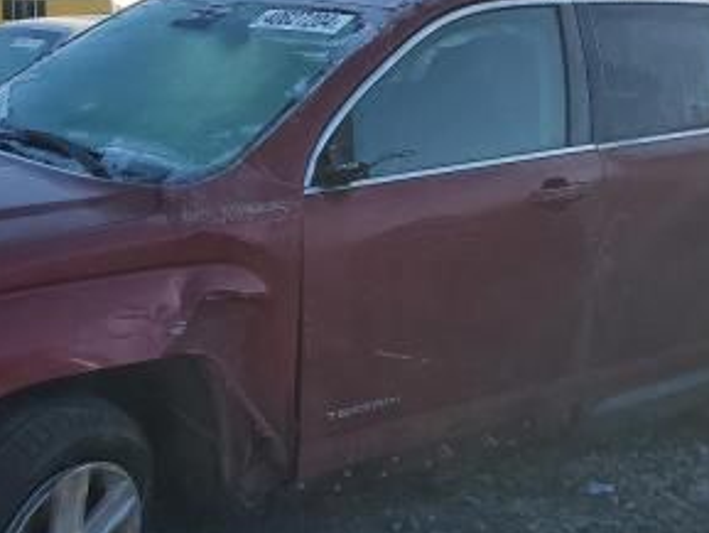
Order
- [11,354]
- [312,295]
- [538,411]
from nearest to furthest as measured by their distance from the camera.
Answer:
1. [11,354]
2. [312,295]
3. [538,411]

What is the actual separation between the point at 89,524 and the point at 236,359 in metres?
0.60

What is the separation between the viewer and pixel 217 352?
331 cm

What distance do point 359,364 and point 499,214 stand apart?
28.1 inches

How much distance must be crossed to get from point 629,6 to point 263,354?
2.13 m

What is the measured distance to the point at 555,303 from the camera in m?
4.27

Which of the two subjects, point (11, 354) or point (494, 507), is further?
point (494, 507)

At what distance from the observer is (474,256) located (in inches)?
156

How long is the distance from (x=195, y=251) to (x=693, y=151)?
226cm

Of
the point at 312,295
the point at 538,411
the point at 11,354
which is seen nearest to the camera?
the point at 11,354

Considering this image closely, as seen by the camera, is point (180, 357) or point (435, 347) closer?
point (180, 357)

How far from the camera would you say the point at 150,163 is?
351 centimetres

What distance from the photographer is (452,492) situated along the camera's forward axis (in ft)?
15.3

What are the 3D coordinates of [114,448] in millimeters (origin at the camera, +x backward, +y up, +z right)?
(-3124, -470, -622)

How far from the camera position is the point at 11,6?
138 ft

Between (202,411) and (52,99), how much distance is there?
1.33 metres

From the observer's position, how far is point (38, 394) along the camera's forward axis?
9.94ft

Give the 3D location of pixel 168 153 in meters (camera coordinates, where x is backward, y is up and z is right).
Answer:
(-3.57, 0.33, -0.54)

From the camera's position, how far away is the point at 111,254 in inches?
121

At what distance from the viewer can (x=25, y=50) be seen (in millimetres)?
9266

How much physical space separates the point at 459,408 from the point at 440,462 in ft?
2.03

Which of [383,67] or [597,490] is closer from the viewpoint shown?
[383,67]

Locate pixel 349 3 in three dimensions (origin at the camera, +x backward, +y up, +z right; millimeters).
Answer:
(-3997, 840, -20)
